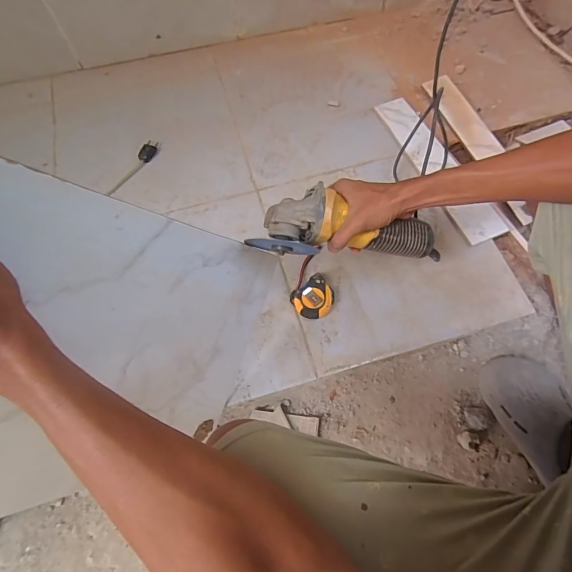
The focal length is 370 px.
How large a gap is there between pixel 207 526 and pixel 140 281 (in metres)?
0.252

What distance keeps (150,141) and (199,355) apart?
57.7cm

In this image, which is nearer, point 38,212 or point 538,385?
point 38,212

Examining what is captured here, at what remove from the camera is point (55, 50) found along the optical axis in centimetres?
92.3

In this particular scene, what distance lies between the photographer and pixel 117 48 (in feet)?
3.132

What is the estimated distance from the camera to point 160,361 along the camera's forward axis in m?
0.455

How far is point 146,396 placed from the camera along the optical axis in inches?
17.98

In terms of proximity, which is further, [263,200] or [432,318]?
[263,200]

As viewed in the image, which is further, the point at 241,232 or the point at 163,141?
the point at 163,141

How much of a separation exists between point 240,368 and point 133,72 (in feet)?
2.768

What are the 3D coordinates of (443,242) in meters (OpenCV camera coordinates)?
(0.302, -0.084, 0.709)

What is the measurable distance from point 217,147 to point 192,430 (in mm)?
594

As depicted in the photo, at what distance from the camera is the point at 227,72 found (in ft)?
3.048

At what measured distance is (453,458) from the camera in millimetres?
608

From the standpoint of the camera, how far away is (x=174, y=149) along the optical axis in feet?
2.739

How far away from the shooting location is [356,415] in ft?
2.088

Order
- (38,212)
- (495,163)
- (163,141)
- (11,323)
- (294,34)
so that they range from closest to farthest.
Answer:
(11,323) < (38,212) < (495,163) < (163,141) < (294,34)

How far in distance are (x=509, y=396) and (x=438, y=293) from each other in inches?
7.76

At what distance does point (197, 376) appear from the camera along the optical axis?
0.506 meters

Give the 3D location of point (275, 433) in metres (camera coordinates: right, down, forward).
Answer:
(-0.009, 0.127, 0.316)

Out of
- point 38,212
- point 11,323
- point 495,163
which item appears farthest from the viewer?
point 495,163

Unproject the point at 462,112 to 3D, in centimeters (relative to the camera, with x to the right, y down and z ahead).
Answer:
(39.6, -39.1, 82.9)

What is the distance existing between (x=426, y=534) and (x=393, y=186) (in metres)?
0.374
